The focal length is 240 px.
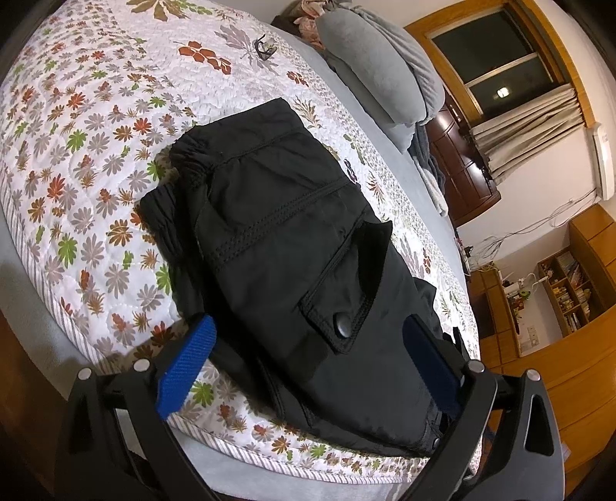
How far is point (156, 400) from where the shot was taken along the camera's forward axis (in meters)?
0.05

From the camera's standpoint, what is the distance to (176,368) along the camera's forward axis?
67 millimetres

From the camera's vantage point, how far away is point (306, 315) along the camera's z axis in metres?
0.13

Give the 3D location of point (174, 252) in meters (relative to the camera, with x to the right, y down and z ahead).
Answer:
(-0.069, -0.001, 0.109)

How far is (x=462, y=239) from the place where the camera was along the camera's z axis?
6.833 ft

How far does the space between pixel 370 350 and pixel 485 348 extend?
2.29 m

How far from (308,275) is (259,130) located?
0.10m

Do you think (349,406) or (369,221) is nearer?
(349,406)

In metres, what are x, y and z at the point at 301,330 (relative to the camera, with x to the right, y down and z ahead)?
(-0.004, 0.042, 0.126)

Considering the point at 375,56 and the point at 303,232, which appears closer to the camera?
the point at 303,232

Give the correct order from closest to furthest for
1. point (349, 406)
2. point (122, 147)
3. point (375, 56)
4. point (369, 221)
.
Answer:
point (122, 147), point (349, 406), point (369, 221), point (375, 56)

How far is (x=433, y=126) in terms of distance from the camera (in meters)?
1.55

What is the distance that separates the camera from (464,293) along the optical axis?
98.6 centimetres

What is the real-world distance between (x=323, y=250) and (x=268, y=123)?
0.10 metres

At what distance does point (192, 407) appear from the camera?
0.10 metres

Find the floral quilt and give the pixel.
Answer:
[89, 127]

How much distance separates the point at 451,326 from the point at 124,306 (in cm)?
71.9

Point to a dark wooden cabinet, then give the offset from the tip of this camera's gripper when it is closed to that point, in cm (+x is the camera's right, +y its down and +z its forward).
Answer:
(462, 170), offset (134.6, -77.5, 154.5)

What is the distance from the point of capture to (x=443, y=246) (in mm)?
998
